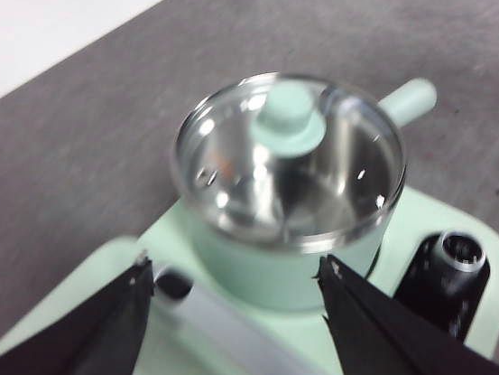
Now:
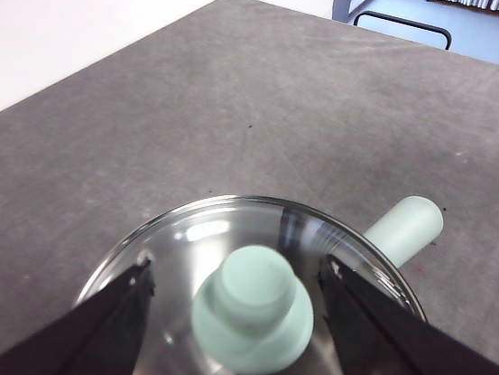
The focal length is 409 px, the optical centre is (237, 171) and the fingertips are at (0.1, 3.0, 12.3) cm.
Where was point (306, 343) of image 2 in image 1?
[319, 141]
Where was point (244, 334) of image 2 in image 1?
[281, 133]
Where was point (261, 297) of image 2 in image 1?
[291, 109]
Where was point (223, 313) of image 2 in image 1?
[270, 122]
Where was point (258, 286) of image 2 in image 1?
[290, 104]
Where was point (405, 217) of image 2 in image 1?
[406, 94]
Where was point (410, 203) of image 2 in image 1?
[410, 86]
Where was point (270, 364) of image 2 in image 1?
[296, 148]
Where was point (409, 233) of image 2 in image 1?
[407, 105]
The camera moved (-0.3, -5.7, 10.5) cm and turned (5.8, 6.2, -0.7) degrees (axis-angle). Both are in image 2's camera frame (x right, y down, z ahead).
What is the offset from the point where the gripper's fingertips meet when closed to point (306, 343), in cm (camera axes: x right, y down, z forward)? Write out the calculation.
In image 1: (319, 141)
Lens distortion: small
With the camera's turn undone = (319, 141) rotated by (-5.8, -6.2, 0.7) degrees = (274, 183)
Shift in y = 183 - 343 = -160 px
Pixels from centre = 183 - 171 = 12 px
Depth = (focal length · move down - pixels from centre · move ahead) / shift = (409 · (-5.7) - 12 · 10.5) / (-160) = (-2331.3 - 126) / (-160) = -2457.3 / (-160) = 15.4 cm
Right of the camera = (x - centre x) · depth / focal length = (306 - 237) · 15.4 / 409 = 2.6 cm
Down from the camera = (y - centre y) · depth / focal length = (343 - 171) · 15.4 / 409 = 6.5 cm
Offset = (right, down, depth) - fingertips = (2.6, 6.5, 15.4) - (0.1, 3.0, 12.3) = (2.5, 3.5, 3.1) cm
Is that point where the fingertips would close? no
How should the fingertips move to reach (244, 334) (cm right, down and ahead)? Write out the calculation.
In image 1: (281, 133)
Lens distortion: small
With the camera's turn undone = (281, 133) rotated by (-5.8, -6.2, 0.7) degrees = (237, 175)
Shift in y = 175 - 334 = -159 px
Pixels from centre = 175 - 171 = 4 px
Depth = (focal length · move down - pixels from centre · move ahead) / shift = (409 · (-5.7) - 4 · 10.5) / (-159) = (-2331.3 - 42) / (-159) = -2373.3 / (-159) = 14.9 cm
Right of the camera = (x - centre x) · depth / focal length = (244 - 237) · 14.9 / 409 = 0.3 cm
Down from the camera = (y - centre y) · depth / focal length = (334 - 171) · 14.9 / 409 = 5.9 cm
Offset = (right, down, depth) - fingertips = (0.3, 5.9, 14.9) - (0.1, 3.0, 12.3) = (0.2, 2.9, 2.6) cm
Is that point where the fingertips would close? no
